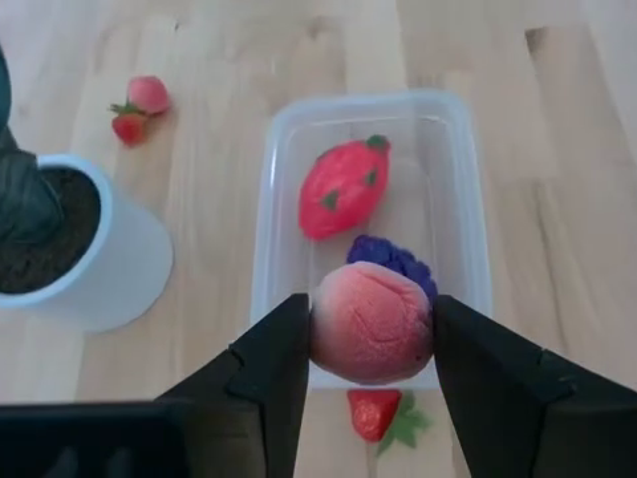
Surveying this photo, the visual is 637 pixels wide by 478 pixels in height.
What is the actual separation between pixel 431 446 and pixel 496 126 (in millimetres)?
216

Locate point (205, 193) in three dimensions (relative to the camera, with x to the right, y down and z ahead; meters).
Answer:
(-0.084, -0.034, 0.323)

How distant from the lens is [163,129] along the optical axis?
1.162 ft

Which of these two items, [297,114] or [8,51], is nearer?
[297,114]

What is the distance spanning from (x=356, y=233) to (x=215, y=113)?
0.519 ft

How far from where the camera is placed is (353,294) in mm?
99

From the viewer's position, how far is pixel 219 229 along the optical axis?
309mm

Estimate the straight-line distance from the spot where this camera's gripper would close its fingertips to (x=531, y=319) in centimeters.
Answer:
18.0

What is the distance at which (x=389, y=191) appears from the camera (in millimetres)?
296

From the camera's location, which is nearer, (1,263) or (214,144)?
(1,263)

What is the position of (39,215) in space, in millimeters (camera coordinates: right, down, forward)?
(-145, -12, 228)

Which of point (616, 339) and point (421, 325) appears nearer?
point (421, 325)

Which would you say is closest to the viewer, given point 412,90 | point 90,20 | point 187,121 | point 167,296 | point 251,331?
point 251,331

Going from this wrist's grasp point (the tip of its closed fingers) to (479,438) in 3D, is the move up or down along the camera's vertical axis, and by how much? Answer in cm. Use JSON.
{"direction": "down", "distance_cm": 1.7}

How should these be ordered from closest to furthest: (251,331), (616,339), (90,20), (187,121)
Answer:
1. (251,331)
2. (616,339)
3. (187,121)
4. (90,20)

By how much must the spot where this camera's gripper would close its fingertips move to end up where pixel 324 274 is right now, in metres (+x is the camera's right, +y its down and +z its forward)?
(-0.011, 0.003, 0.174)

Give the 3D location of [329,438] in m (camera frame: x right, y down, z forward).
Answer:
(0.007, 0.114, 0.244)

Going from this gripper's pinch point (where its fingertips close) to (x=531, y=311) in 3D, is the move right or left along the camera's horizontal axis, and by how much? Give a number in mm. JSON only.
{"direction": "right", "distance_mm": 112}

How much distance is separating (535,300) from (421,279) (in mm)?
82

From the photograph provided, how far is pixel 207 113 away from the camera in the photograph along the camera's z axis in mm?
352

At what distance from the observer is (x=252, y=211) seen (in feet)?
1.018

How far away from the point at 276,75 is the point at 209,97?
5.9 centimetres

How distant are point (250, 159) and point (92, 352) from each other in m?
0.172

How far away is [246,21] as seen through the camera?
0.386 meters

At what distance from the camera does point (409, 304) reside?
0.099 metres

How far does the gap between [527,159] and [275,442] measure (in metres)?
0.279

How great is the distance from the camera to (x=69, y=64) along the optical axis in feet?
1.328
